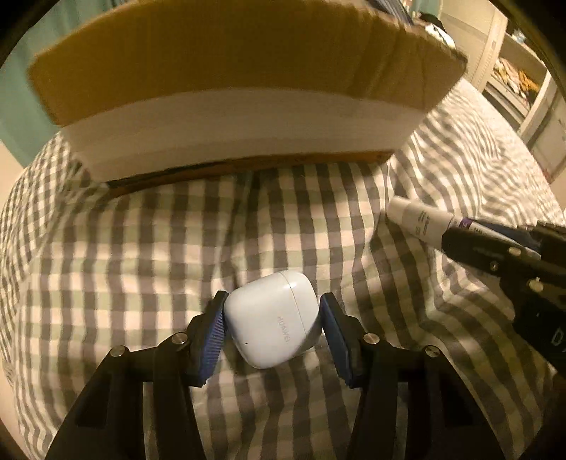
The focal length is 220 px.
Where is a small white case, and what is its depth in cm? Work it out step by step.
Location: (272, 318)
Edge pixels: (232, 337), (317, 300)
Span in the image = √((317 − 232)² + (337 − 300)²) = 93 px
True span ≈ 4.5 cm
Depth = focal length × true span / span in the image = 220 × 4.5 / 93 = 10.6 cm
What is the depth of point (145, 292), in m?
0.100
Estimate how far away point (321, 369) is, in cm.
10.7
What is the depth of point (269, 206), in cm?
13.3
